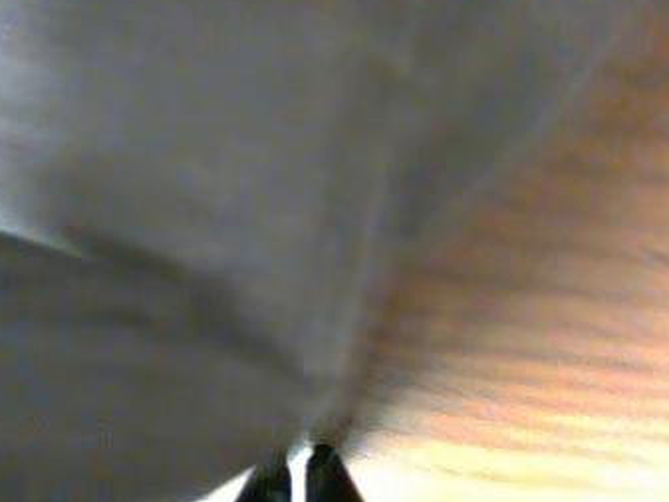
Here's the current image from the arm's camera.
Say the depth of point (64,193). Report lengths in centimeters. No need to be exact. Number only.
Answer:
9
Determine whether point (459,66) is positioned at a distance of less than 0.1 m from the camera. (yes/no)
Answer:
Yes.
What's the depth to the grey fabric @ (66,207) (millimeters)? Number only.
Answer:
92
